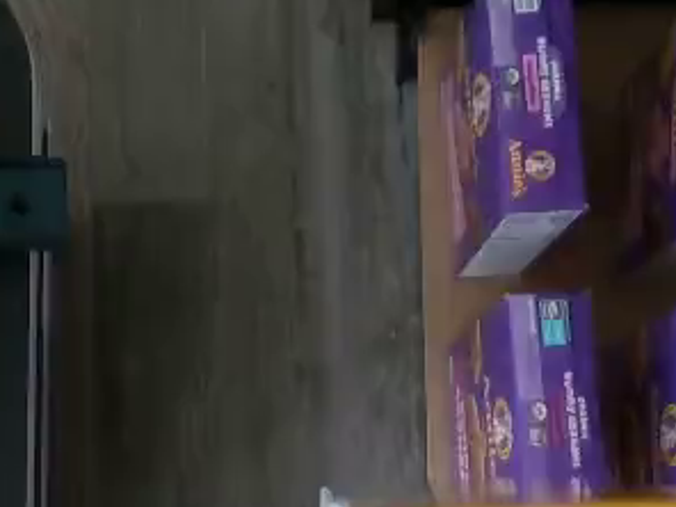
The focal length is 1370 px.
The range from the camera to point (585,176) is 0.965 meters.
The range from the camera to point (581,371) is 0.728 meters.
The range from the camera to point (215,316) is 1.002 meters.
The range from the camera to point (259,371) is 0.995 meters.
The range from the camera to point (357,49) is 1.056 meters.
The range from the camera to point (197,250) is 1.011 meters.
